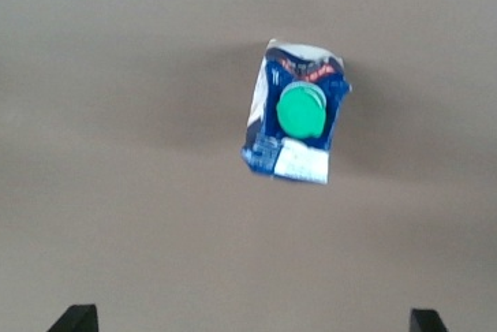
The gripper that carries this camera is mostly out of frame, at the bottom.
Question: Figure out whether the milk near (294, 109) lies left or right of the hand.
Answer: right

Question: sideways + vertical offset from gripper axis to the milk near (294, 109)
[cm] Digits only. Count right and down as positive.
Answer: 1.3, -5.1

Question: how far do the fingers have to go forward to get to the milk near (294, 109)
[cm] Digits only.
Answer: 19.1

